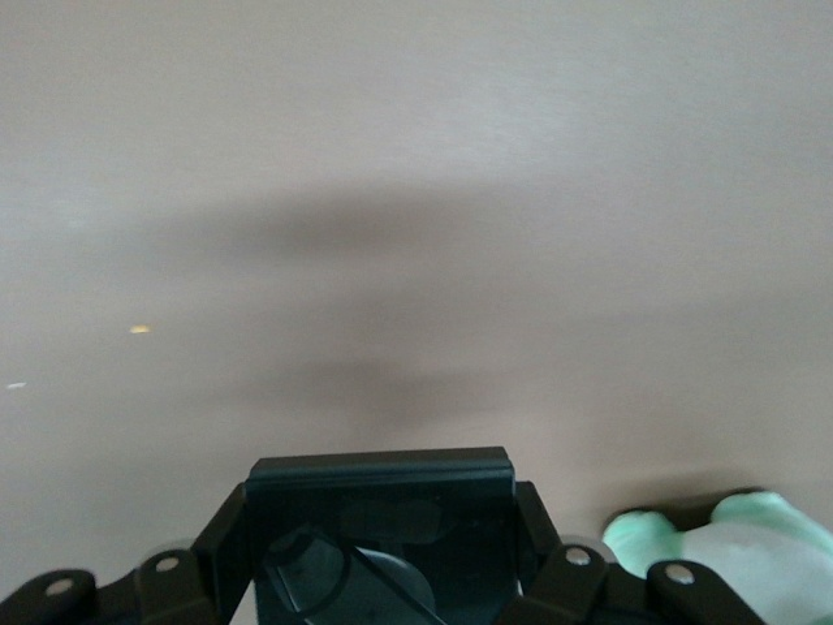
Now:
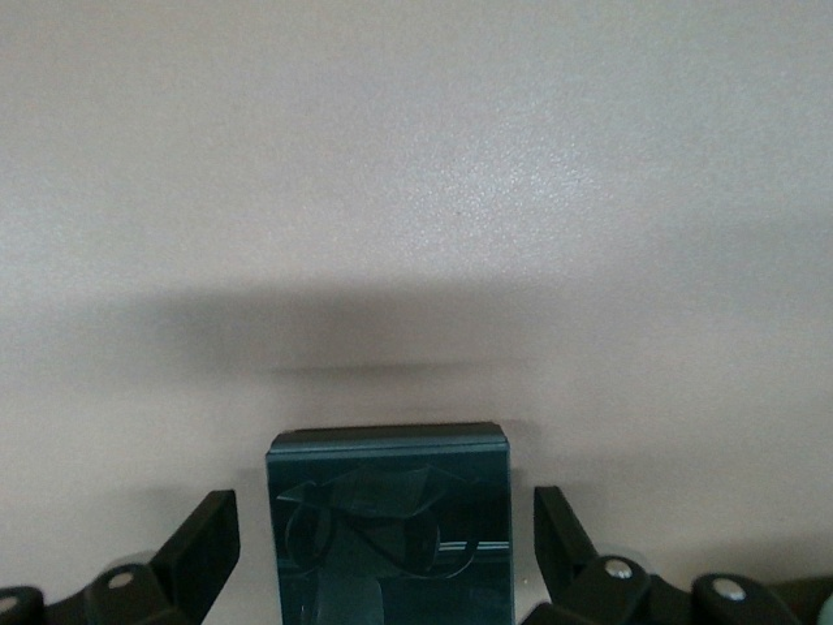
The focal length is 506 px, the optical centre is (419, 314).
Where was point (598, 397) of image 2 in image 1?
[601, 401]
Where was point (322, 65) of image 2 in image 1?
[443, 225]
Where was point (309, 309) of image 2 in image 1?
[438, 359]
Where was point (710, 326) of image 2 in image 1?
[667, 362]
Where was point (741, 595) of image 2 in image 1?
on the gripper
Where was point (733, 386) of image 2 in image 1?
[679, 393]
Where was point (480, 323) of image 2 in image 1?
[535, 364]
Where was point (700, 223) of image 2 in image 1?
[663, 306]
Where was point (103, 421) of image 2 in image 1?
[322, 421]
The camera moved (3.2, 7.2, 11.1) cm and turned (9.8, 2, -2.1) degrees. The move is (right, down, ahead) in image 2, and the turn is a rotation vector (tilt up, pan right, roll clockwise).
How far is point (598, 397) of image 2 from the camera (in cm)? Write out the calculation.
In image 1: (601, 401)
Lens distortion: small
With the camera's turn undone = (601, 401) rotated by (-9.8, -2, 2.1) degrees = (584, 499)
Disparity in y = 499 - 397 = 102 px
Pixels from centre = 499 - 314 = 185 px
Depth = (focal length * move down - pixels from centre * move ahead) / disparity = (506 * 7.2 - 185 * 11.1) / 102 = (3643.2 - 2053.5) / 102 = 1589.7 / 102 = 15.6 cm
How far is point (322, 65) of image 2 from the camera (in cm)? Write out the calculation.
In image 1: (443, 225)
Lens distortion: small
With the camera's turn undone = (443, 225) rotated by (-9.8, -2, 2.1) degrees = (427, 313)
Disparity in y = 313 - 65 = 248 px
Pixels from centre = 313 - 314 = -1 px
Depth = (focal length * move down - pixels from centre * move ahead) / disparity = (506 * 7.2 - (-1) * 11.1) / 248 = (3643.2 - (-11.1)) / 248 = 3654.3 / 248 = 14.7 cm
